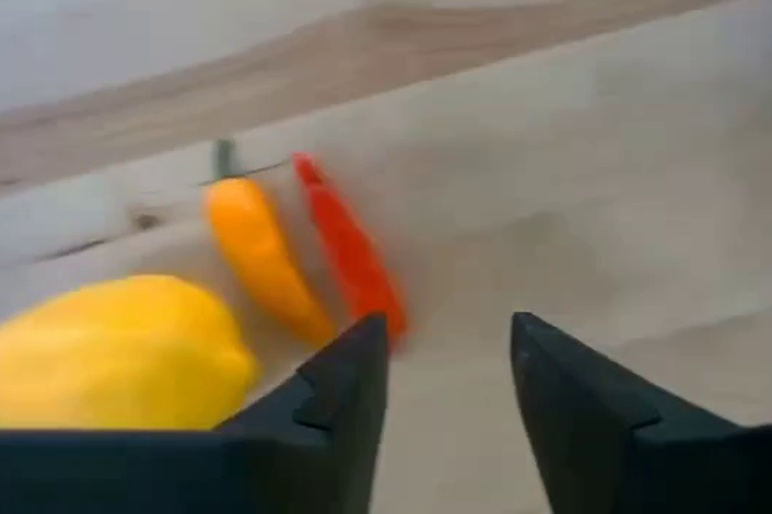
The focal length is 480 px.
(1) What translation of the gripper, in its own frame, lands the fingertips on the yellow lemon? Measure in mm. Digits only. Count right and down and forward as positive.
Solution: [-74, +2, -6]
